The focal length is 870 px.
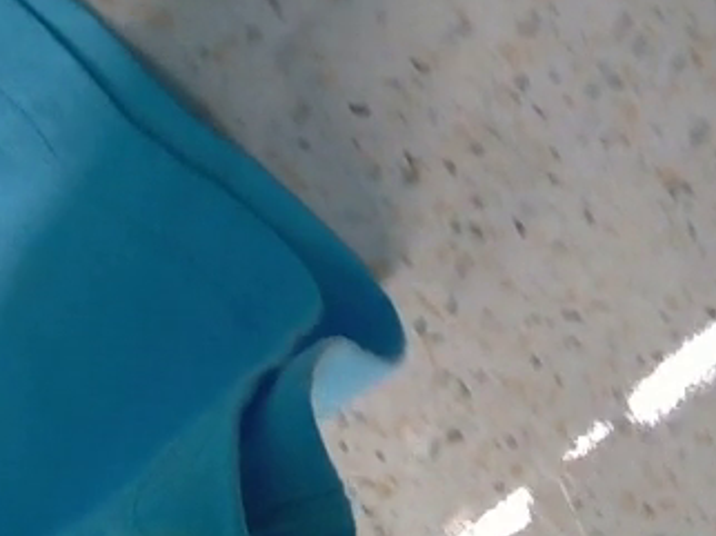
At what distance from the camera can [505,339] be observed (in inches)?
6.77

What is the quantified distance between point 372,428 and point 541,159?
0.205 feet

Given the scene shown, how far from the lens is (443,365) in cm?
17.4

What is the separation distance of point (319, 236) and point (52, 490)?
0.08m

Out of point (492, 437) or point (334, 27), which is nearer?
point (334, 27)

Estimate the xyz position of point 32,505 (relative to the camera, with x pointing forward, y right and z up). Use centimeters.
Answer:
(18.4, -7.2, -5.3)

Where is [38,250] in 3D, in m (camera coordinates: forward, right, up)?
(0.169, -0.064, 0.004)

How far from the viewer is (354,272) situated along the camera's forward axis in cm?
16.8

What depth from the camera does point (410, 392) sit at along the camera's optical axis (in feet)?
0.58

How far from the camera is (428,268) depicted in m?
0.17

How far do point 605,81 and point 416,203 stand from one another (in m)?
0.04

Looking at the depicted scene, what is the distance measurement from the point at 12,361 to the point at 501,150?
0.11m

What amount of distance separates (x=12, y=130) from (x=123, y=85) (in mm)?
24

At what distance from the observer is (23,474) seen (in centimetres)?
18.2

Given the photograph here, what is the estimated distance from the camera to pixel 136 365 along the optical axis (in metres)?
0.17

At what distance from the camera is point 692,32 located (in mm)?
155

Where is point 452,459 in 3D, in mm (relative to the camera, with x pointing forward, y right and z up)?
(180, 19, -39)

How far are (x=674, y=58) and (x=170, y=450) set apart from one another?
118mm

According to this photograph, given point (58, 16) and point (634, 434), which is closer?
point (58, 16)

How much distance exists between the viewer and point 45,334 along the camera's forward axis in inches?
6.83

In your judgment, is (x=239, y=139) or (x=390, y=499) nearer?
(x=239, y=139)
